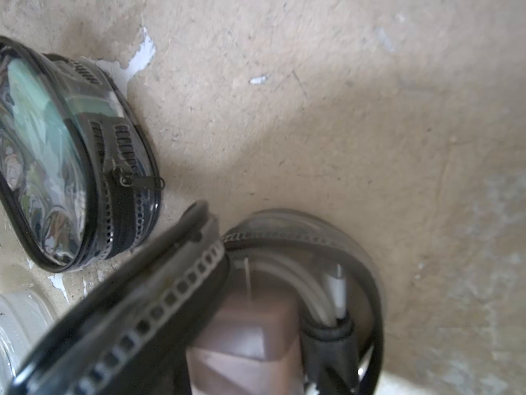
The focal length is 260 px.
<question>Seen in this image, does the gripper lie left or right of the zipped pouch at 39,162?</question>
<answer>Right.</answer>
<question>Assuming the zipped pouch at 39,162 stays put, should the black-rimmed pouch at 376,326 be carried down or up in the picture to reach it?</question>
<answer>Up.</answer>
<question>Keeping the gripper fixed, does the black-rimmed pouch at 376,326 need to slide rightward to come in line with it? Write 1 for yes and 0 for no.</question>
<answer>0</answer>
<question>Is the mint plug at 31,97 positioned on the right of my jaws? Write 1 for yes and 0 for no.</question>
<answer>0</answer>
<question>Which direction in the image, down or up, should the zipped pouch at 39,162 be moved toward the mint plug at 31,97?</question>
<answer>Up.</answer>
